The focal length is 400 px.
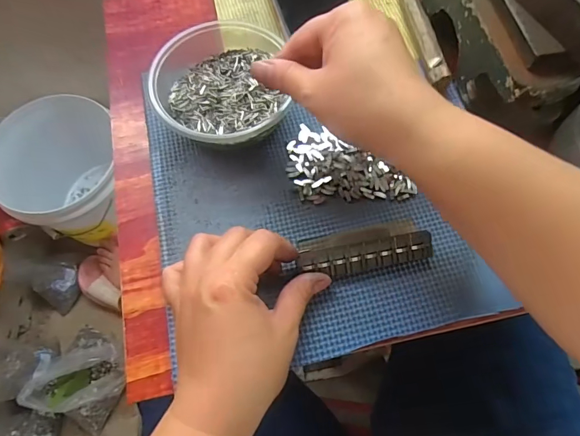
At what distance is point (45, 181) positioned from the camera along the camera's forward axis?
0.930 meters

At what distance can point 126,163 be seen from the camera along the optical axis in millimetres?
348

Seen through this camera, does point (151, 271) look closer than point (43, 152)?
Yes

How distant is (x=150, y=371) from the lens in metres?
0.280

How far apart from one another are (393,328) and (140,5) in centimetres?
40.1

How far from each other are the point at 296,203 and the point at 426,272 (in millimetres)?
110

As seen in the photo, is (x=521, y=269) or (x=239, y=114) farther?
(x=239, y=114)

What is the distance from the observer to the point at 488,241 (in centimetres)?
22.9

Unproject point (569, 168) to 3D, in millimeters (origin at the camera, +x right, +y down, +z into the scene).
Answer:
(139, -24, 201)

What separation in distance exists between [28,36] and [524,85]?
32.53 inches

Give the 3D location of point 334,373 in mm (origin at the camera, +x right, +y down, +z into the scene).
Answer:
(106, 374, 971)

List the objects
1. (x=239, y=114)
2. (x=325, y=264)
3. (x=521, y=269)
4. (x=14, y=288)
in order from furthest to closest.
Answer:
(x=14, y=288) > (x=239, y=114) > (x=325, y=264) > (x=521, y=269)

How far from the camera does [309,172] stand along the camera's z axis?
1.072 feet

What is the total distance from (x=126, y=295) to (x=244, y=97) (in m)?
0.179

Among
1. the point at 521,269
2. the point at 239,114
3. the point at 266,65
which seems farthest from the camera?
the point at 239,114

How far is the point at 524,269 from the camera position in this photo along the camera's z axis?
0.738ft

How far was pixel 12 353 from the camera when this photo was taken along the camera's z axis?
2.807 ft

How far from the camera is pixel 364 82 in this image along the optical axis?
0.210m

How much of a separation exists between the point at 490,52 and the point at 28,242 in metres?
0.941

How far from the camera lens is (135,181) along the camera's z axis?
0.340 metres

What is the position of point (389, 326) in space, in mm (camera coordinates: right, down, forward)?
(70, 76, 284)

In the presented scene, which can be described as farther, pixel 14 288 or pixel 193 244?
pixel 14 288

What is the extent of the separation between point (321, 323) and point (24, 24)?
0.772 meters
